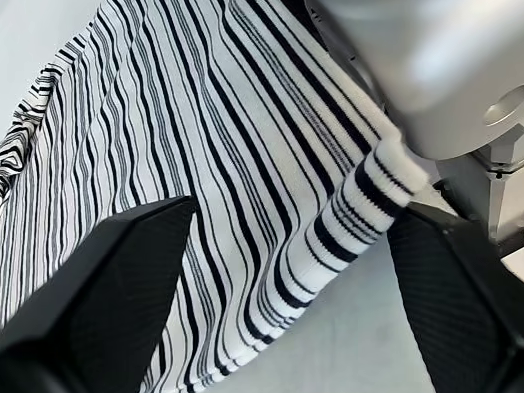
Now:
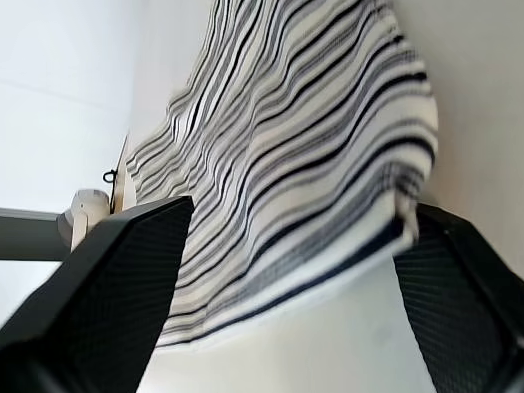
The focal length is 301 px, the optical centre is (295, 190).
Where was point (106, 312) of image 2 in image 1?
on the gripper
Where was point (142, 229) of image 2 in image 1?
on the gripper
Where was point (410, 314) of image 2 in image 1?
on the gripper
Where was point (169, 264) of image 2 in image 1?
on the gripper
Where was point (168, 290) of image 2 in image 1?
on the gripper
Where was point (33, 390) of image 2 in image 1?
on the gripper
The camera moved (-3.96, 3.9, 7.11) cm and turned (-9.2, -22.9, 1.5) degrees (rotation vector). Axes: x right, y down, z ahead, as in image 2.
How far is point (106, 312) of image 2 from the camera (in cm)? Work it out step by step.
In image 1: it moves with the camera, so can't triangulate
Estimated depth ≈ 5.9 cm
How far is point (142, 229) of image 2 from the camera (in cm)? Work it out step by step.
In image 1: it moves with the camera, so can't triangulate
Estimated depth ≈ 7.1 cm
